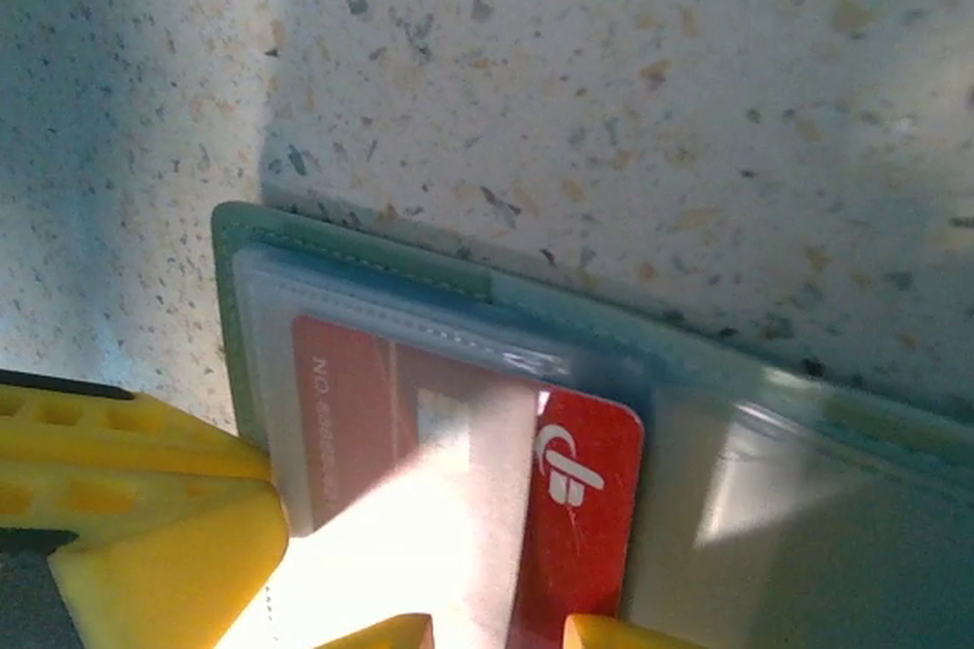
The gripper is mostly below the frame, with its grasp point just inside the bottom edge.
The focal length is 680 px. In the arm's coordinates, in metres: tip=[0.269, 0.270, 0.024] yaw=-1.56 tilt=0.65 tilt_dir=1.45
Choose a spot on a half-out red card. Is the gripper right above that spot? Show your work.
Half-out red card: at (592, 495)
Where the gripper would land: (530, 620)
Error right in the picture: about 0.009 m
Error up in the picture: about 0.024 m
Picture right, in the arm's axes = (cos(yaw), sin(yaw)) = (cos(-1.56), sin(-1.56)) = (0.011, -1.000)
Picture up, in the arm's axes = (-sin(yaw), cos(yaw)) = (1.000, 0.011)
Move = error right * picture right + error up * picture up = 0.009 * (0.011, -1.000) + 0.024 * (1.000, 0.011) = (0.024, -0.009) m
Target = tip + move = (0.269, 0.270) + (0.024, -0.009) = (0.293, 0.261) m
Length of the move = sqrt(0.024^2 + (-0.009)^2) = 0.026 m
Lined up (within 0.02 m)? 0.026 >= 0.02, so no
